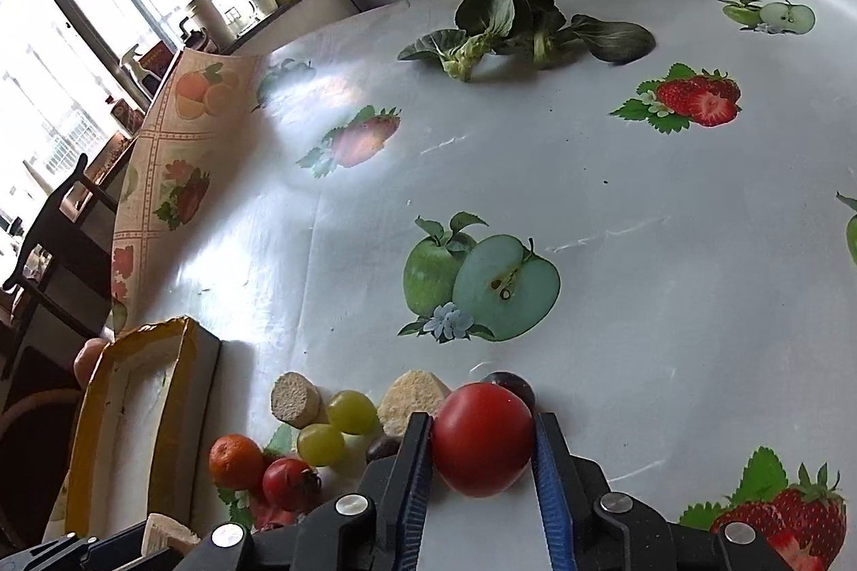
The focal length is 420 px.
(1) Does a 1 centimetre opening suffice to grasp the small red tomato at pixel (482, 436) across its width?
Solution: No
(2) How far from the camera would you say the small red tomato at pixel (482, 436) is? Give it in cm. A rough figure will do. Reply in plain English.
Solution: Estimated at 10 centimetres.
